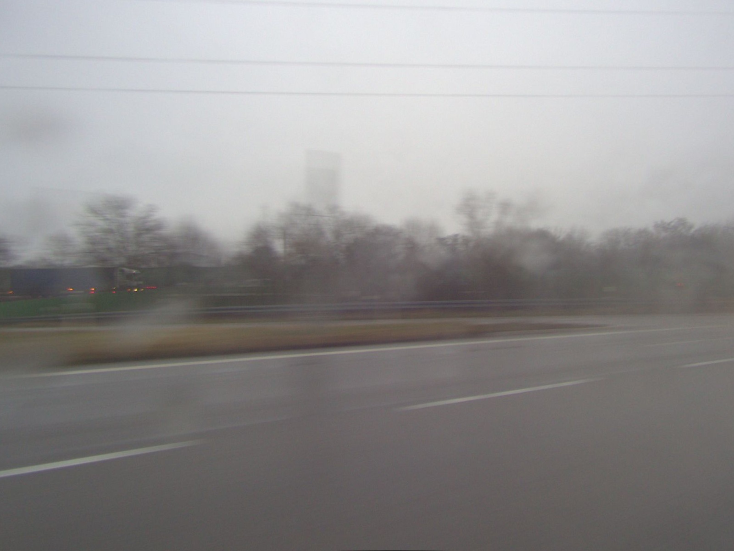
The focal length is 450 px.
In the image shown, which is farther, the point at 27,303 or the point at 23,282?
the point at 23,282

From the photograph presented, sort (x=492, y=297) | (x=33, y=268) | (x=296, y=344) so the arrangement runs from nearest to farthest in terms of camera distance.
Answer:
1. (x=296, y=344)
2. (x=492, y=297)
3. (x=33, y=268)

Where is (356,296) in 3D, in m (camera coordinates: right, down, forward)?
(-0.54, 1.13, 25.59)

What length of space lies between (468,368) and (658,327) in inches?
391

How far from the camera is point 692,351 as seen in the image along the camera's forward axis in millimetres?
9154

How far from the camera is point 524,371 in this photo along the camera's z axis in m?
7.15

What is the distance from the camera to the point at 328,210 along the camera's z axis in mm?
11498

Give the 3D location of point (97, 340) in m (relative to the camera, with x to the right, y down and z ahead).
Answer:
(-5.57, 1.30, 9.72)

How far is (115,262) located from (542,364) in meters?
35.1

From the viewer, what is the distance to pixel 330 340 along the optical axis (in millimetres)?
10176

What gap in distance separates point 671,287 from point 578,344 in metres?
17.8

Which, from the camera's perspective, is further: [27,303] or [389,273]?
[27,303]

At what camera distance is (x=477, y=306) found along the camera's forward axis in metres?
21.8

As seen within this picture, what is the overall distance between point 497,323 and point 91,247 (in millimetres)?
31208

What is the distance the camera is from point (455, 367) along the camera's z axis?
25.1 ft

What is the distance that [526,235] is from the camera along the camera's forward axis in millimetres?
38007

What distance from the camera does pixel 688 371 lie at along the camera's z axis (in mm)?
7039

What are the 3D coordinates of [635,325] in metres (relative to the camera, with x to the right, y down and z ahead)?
(8.55, 1.54, 13.84)

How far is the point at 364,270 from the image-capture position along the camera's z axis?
27.1m

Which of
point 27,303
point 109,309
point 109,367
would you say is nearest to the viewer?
point 109,367

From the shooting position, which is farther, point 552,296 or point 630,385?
point 552,296

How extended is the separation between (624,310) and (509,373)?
59.9ft

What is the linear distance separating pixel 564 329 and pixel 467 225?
25.5 meters
